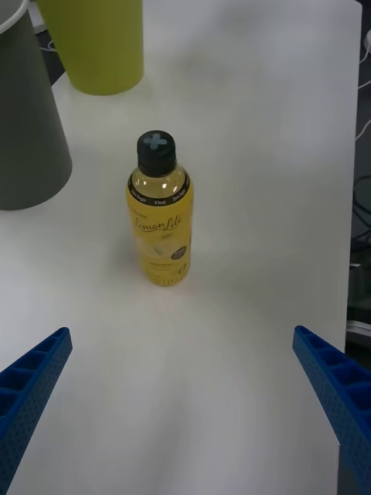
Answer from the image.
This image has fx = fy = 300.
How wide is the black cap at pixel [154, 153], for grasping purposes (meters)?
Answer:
0.029 m
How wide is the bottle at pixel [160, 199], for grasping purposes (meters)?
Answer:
0.057 m
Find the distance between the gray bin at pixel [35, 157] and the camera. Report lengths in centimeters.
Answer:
40.8 cm
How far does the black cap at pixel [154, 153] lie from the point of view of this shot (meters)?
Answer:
0.229 m
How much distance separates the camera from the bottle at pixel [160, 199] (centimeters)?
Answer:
25.7 cm
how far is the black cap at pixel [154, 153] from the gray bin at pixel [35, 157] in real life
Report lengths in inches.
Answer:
10.2 in
